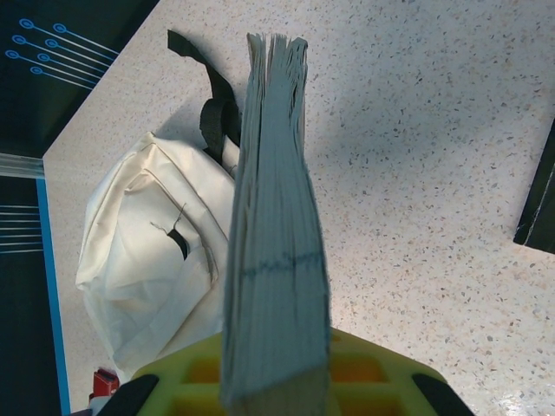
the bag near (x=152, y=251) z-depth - 40.8 centimetres
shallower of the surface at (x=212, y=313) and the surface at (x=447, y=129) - The surface at (x=447, y=129)
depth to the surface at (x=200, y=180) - 38.8 centimetres
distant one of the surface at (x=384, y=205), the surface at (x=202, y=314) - The surface at (x=202, y=314)
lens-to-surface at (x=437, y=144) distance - 26.5 centimetres
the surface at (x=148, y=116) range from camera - 52.2 centimetres
